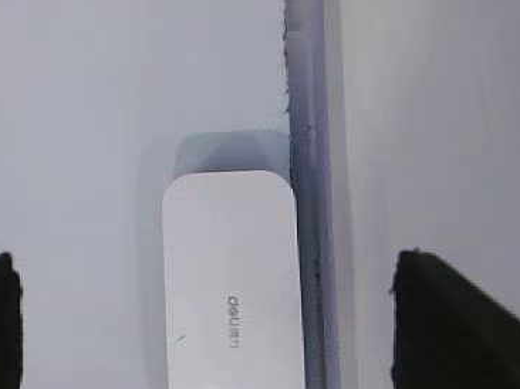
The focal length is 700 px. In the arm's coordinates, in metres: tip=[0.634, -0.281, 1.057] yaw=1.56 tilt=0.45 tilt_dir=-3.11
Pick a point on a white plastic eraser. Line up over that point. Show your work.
White plastic eraser: at (232, 266)
Going straight down, the gripper lands at: (205, 212)
Gap right in the image ≈ 0.013 m
Gap up in the image ≈ -0.026 m
Image right, in the arm's axes = (cos(yaw), sin(yaw)) = (cos(1.56), sin(1.56)) = (0.011, 1.000)
Image up, in the arm's axes = (-sin(yaw), cos(yaw)) = (-1.000, 0.011)
Move = gap right * image right + gap up * image up = 0.013 * (0.011, 1.000) + (-0.026) * (-1.000, 0.011) = (0.026, 0.013) m
Target = tip + move = (0.634, -0.281) + (0.026, 0.013) = (0.660, -0.268) m
Length of the move = sqrt(0.026^2 + 0.013^2) = 0.029 m
Already lined up (within 0.02 m)? 0.029 >= 0.02, so no
